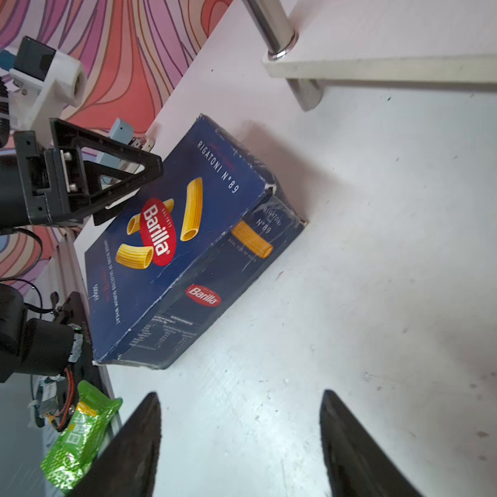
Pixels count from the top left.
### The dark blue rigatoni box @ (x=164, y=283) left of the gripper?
Yes

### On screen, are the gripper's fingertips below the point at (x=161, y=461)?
No

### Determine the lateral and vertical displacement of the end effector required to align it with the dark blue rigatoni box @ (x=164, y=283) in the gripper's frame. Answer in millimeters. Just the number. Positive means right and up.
(-53, -34)

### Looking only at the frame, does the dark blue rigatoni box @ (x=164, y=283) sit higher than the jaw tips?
Yes

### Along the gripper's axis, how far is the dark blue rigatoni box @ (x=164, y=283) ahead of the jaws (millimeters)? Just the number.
121

